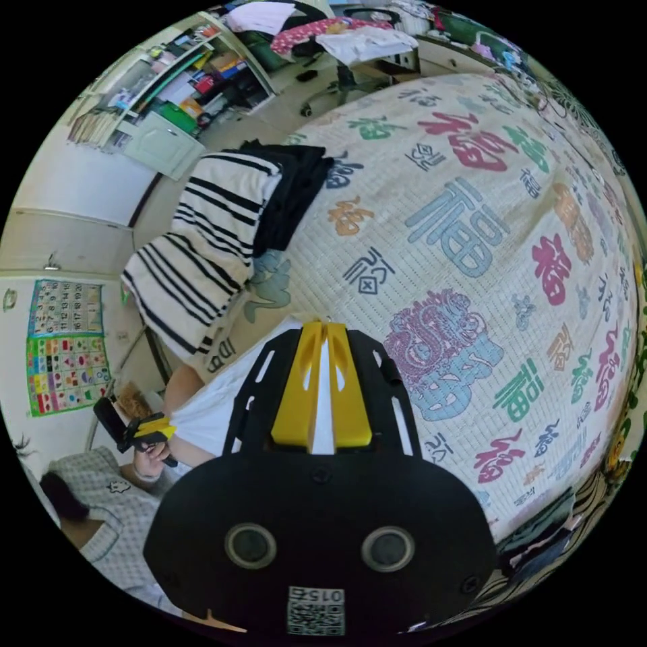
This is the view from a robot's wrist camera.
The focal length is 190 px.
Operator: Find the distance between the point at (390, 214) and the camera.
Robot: 23.7 centimeters
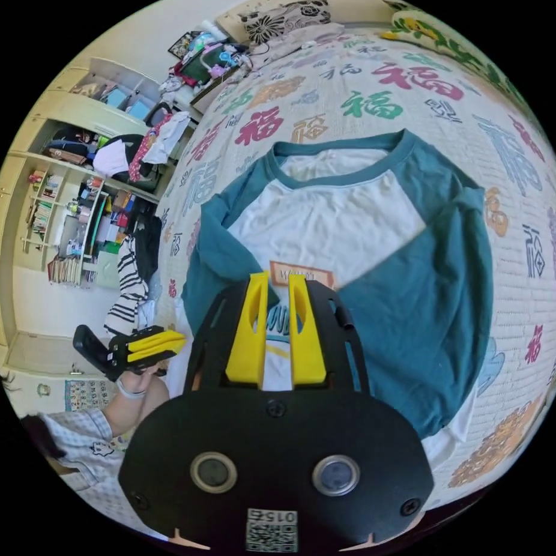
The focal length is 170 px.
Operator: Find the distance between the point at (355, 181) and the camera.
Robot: 16.2 centimeters
